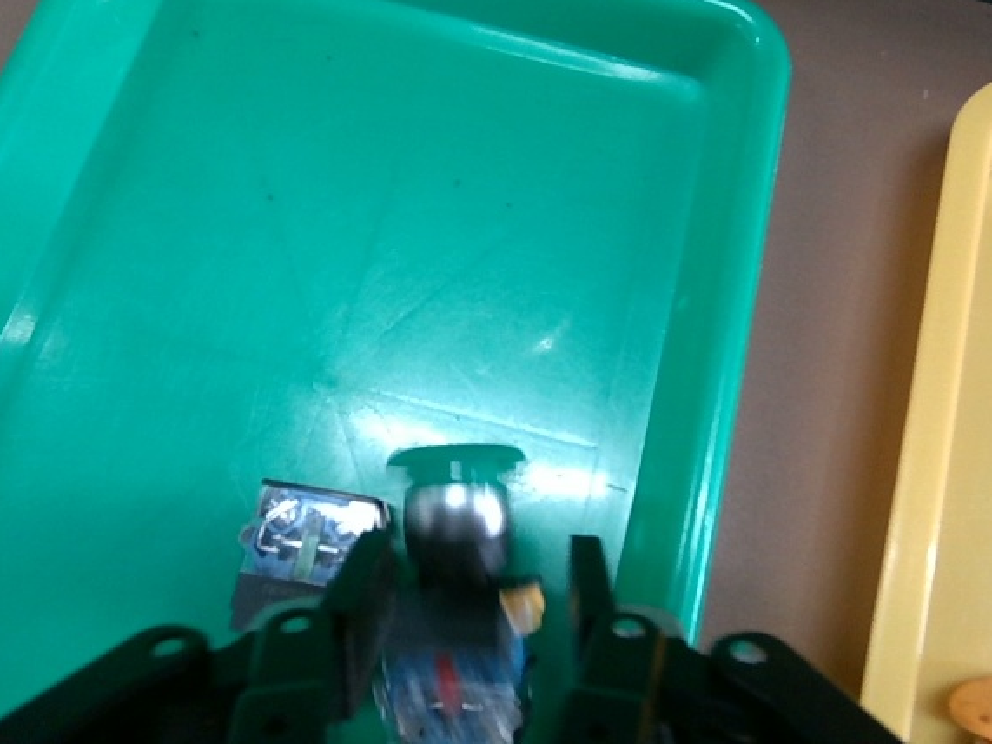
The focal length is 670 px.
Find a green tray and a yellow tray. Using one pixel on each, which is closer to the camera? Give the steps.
Green tray: pixel (339, 188), depth: about 23.9 cm
Yellow tray: pixel (980, 571), depth: about 21.7 cm
Depths: 21.7 < 23.9
Closer: yellow tray
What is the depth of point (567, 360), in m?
0.23
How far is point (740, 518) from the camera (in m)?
0.22
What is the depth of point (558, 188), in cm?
24.4
